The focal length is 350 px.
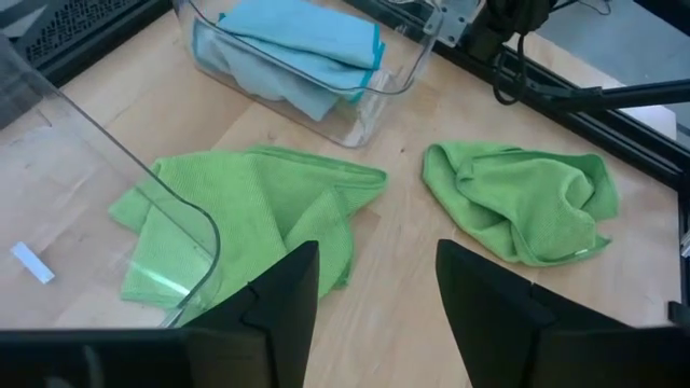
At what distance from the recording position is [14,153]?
1.021ft

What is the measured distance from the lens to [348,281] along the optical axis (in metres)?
0.333

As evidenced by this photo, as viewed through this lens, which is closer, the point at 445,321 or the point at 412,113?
the point at 445,321

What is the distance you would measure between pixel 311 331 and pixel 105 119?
365 mm

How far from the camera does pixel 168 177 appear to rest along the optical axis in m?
0.309

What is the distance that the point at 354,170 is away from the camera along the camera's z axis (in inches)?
14.80

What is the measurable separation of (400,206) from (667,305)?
35.0 centimetres

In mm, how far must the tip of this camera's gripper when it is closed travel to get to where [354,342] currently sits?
232

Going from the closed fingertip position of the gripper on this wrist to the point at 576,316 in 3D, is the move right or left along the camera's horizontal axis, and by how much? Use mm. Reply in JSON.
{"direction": "right", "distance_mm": 30}

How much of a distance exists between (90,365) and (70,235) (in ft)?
1.090

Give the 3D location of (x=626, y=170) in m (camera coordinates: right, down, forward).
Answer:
(0.409, -0.039, 0.505)

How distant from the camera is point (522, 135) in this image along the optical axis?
1.588ft

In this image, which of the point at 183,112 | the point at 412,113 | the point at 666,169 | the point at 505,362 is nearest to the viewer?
the point at 505,362

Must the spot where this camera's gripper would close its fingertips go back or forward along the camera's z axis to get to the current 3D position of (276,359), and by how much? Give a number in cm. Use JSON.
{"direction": "back", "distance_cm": 4.7}

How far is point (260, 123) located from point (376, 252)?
192 mm

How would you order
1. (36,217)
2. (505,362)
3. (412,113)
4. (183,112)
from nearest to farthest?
(505,362) → (36,217) → (183,112) → (412,113)

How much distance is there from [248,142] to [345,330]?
21.6 cm

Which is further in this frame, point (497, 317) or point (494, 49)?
point (494, 49)

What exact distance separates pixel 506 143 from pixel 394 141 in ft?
0.538

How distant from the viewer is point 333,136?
0.404 m

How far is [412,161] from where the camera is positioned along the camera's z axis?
41.8 cm

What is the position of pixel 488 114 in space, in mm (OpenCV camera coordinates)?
(198, -116, 487)

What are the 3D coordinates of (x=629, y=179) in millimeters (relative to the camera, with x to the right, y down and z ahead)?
(406, -26, 498)

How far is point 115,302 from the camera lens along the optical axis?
281 mm

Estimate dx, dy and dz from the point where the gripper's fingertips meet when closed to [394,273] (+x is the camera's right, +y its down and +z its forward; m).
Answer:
(0.036, 0.057, 0.241)

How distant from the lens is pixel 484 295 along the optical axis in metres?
0.076

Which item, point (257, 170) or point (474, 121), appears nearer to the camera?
point (257, 170)
